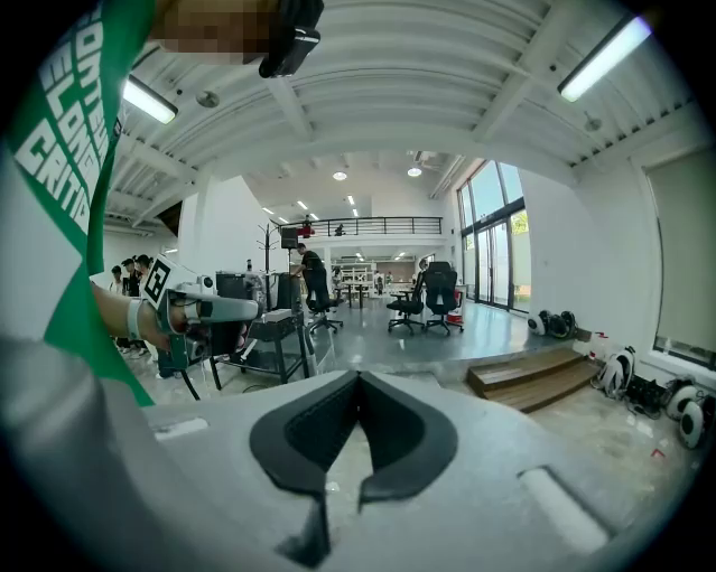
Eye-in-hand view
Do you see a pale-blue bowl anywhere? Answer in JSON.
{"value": false}
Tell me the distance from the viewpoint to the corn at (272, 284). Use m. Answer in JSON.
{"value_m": null}
Locate a dark stand and estimate the distance from the camera (m). Answer in JSON.
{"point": [262, 328], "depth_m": 1.23}
